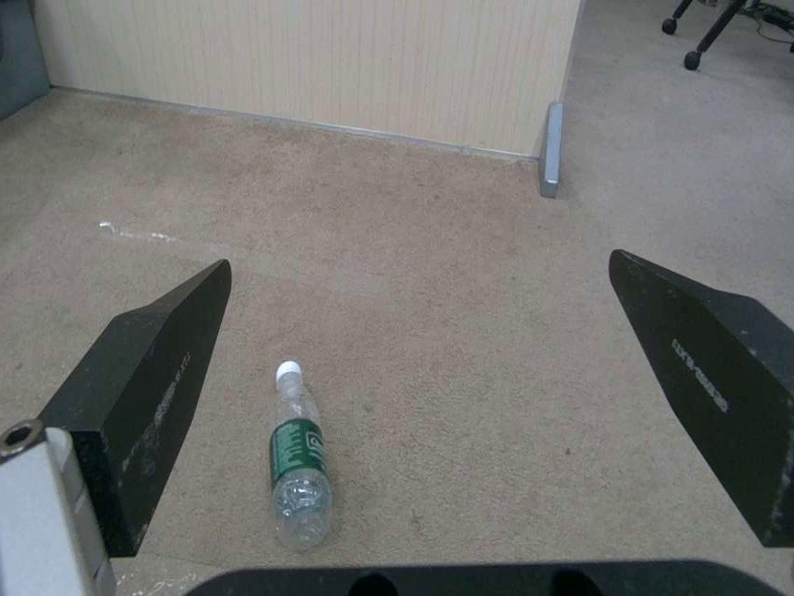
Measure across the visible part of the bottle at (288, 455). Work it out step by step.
Actual size: about 5.7 cm
Edge pixels: (269, 456), (323, 454)
Size in pixels = sqrt((323 - 269)^2 + (456 - 454)^2) = 54 px
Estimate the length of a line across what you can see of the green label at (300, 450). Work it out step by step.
Actual size: about 5.6 cm
Edge pixels: (270, 454), (323, 448)
Size in pixels = sqrt((323 - 270)^2 + (454 - 448)^2) = 53 px
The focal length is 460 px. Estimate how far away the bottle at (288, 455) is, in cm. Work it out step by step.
Distance = focal length * actual size / size in pixels = 460 * 5.7 / 54 = 48.6 cm
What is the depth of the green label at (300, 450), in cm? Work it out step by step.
Distance = focal length * actual size / size in pixels = 460 * 5.6 / 53 = 48.6 cm
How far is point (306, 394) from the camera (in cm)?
55.0
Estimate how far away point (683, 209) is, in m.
0.99
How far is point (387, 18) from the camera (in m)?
0.98
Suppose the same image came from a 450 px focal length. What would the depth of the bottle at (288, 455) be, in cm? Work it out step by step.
Distance = focal length * actual size / size in pixels = 450 * 5.7 / 54 = 47.5 cm
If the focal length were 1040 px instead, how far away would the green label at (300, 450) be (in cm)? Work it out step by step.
Distance = focal length * actual size / size in pixels = 1040 * 5.6 / 53 = 109.9 cm
